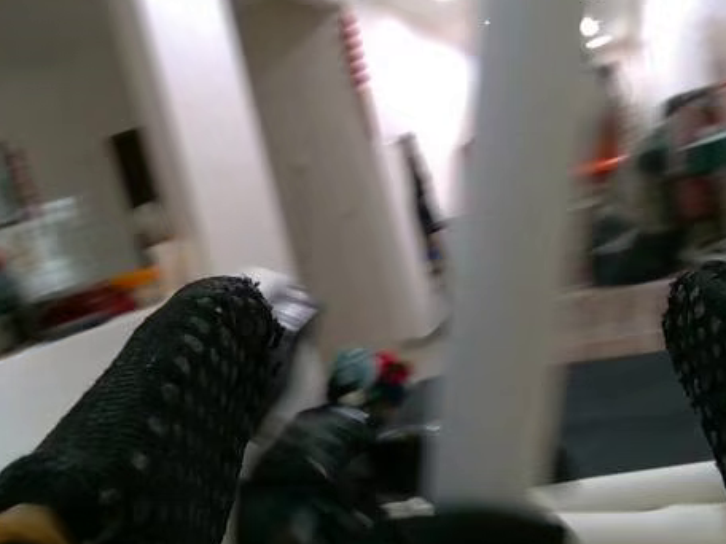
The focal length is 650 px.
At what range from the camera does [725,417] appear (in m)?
0.08

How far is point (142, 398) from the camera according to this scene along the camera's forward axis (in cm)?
6.7

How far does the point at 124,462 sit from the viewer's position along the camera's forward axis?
0.06m

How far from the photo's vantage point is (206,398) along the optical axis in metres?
0.07

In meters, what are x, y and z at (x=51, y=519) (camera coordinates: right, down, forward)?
(-0.029, 0.023, 0.062)

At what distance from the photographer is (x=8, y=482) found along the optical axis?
6.4cm

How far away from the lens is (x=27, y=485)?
0.06m

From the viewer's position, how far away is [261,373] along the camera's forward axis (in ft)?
0.30

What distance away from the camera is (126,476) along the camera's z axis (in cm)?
6.4

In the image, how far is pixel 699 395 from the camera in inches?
3.31
